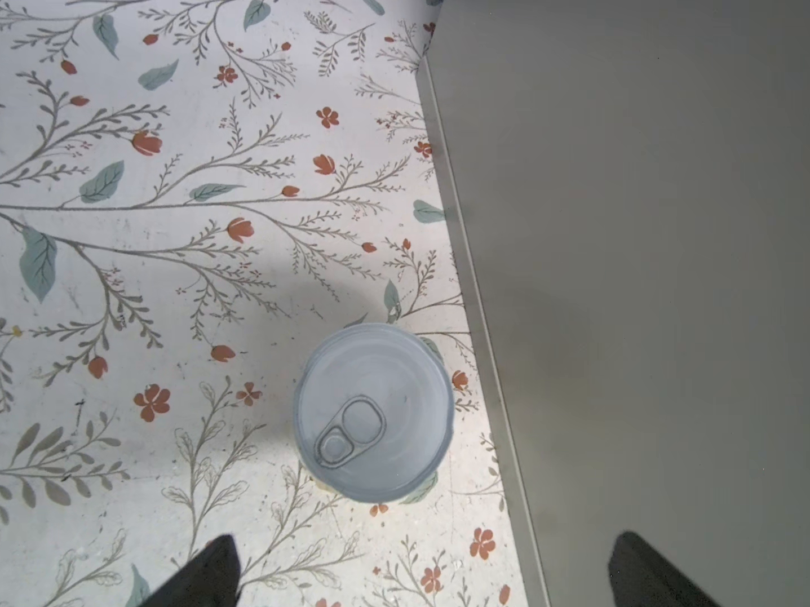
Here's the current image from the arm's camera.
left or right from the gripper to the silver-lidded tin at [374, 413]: left
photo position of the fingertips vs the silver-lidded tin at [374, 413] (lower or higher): lower
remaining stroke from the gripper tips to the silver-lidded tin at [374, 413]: 78 mm
